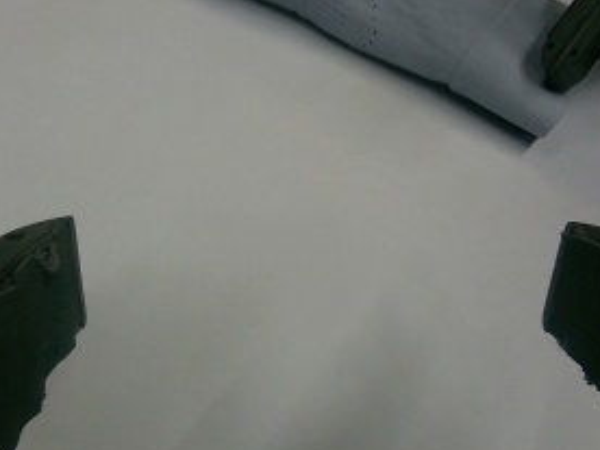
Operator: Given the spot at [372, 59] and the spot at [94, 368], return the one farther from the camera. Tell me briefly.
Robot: Looks like the spot at [372, 59].
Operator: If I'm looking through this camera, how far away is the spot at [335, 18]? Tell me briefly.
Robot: About 10.8 inches from the camera.
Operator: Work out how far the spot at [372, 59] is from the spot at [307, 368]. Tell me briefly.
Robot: roughly 7.8 inches
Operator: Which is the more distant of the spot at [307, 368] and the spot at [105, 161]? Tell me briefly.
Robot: Farther: the spot at [105, 161]
